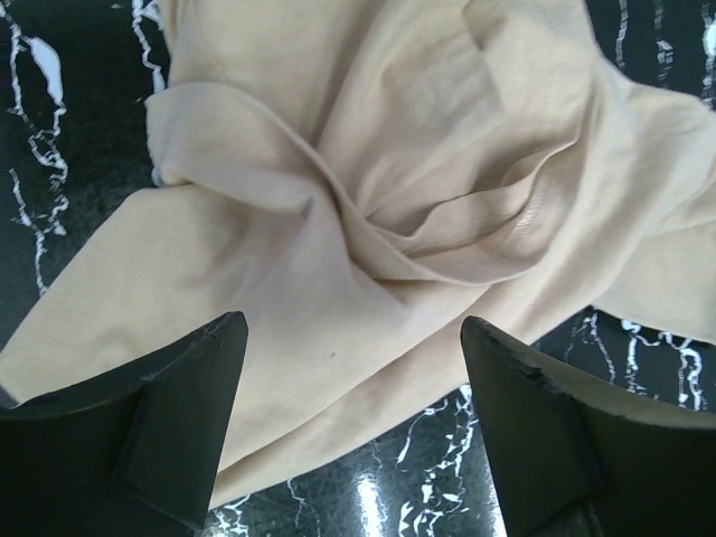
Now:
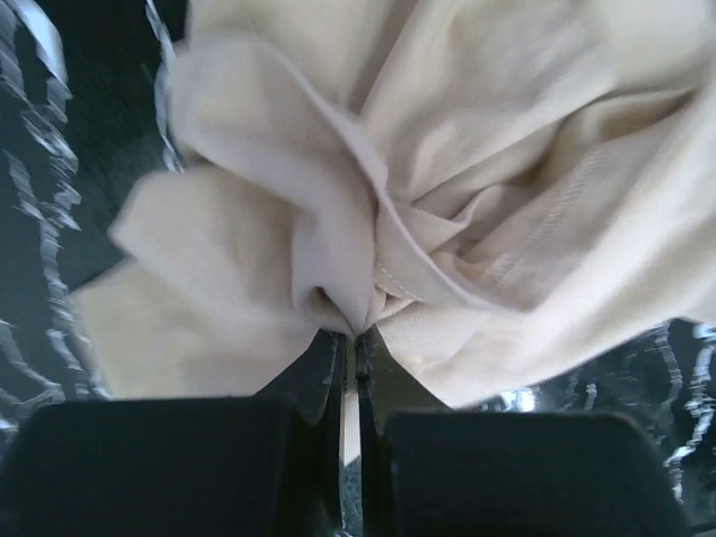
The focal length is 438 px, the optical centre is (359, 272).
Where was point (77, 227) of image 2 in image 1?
[66, 234]
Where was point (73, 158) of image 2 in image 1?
[70, 175]
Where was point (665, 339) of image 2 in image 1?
[594, 332]
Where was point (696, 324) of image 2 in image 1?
[621, 319]
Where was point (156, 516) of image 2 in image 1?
on the gripper
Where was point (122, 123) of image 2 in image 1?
[116, 145]
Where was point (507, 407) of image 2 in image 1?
[466, 401]
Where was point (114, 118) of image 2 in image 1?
[109, 140]
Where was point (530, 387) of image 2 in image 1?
hidden
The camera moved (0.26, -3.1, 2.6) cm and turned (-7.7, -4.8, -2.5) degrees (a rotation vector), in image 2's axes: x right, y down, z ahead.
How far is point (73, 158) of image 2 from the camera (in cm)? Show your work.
Match in image 1: (70, 175)
Lens distortion: small
With the camera's turn undone = (70, 175) rotated by (7.7, 4.8, 2.5) degrees = (115, 106)
Shift in y = 106 - 158 = -52 px
Pixels from centre = 106 - 272 = -166 px
Depth = (focal length · move down - pixels from centre · move ahead) / shift = (438 · (-3.1) - (-166) · 2.6) / (-52) = (-1357.8 - (-431.6)) / (-52) = -926.2 / (-52) = 17.8 cm
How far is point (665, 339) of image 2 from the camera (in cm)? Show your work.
Match in image 1: (594, 332)
Lens distortion: small
With the camera's turn undone = (594, 332) rotated by (7.7, 4.8, 2.5) degrees = (639, 286)
Shift in y = 286 - 339 = -53 px
Pixels from centre = 286 - 272 = 14 px
Depth = (focal length · move down - pixels from centre · move ahead) / shift = (438 · (-3.1) - 14 · 2.6) / (-53) = (-1357.8 - 36.4) / (-53) = -1394.2 / (-53) = 26.3 cm
